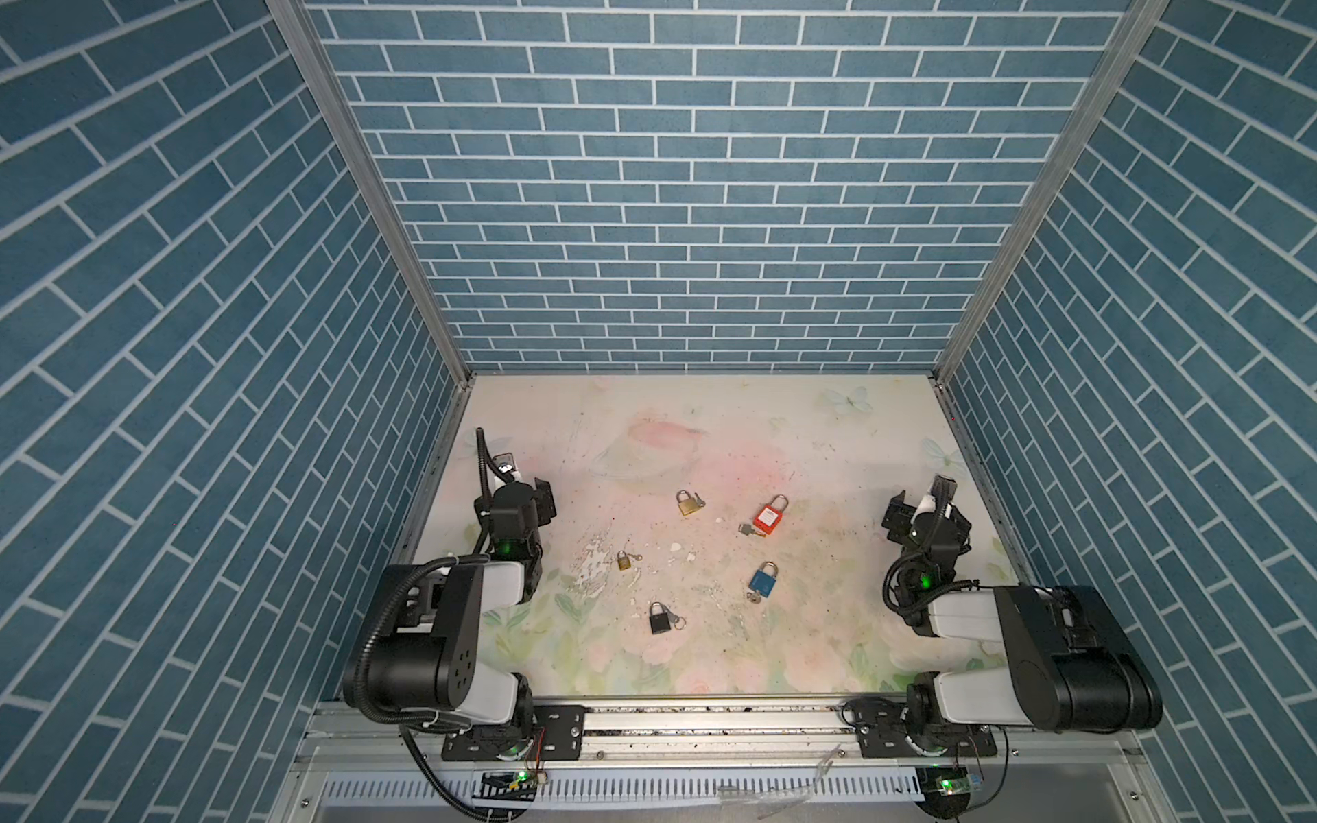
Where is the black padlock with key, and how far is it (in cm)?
(661, 620), 85.5 cm
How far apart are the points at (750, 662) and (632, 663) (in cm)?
19.2
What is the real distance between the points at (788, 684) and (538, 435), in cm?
69.6
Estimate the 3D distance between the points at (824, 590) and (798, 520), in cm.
14.0
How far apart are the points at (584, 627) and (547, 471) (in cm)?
34.2
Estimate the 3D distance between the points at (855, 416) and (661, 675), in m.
0.700
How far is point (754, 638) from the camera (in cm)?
84.5
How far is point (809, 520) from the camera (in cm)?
98.4
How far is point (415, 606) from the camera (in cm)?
51.0
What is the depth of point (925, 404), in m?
1.201
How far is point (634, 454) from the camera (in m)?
1.083
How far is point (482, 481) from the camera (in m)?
0.693
